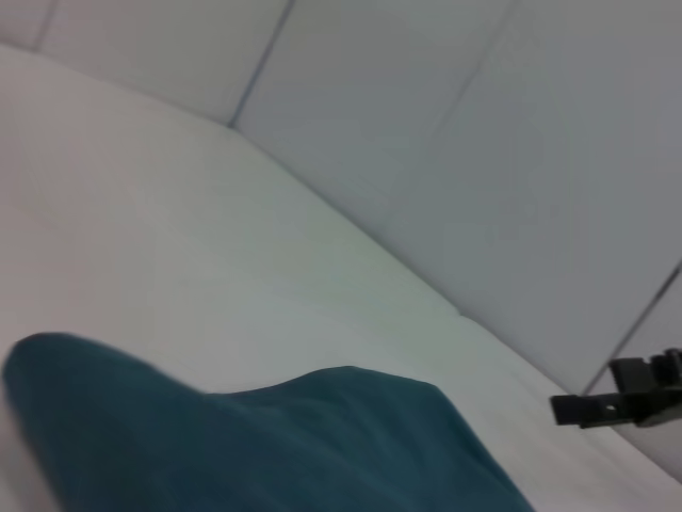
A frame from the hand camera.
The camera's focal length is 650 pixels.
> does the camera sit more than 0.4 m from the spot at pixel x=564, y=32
yes
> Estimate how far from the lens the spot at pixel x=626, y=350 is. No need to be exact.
0.81 m
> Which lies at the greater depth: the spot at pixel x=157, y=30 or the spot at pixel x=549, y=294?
the spot at pixel x=157, y=30
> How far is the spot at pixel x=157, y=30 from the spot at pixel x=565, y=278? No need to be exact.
0.71 m
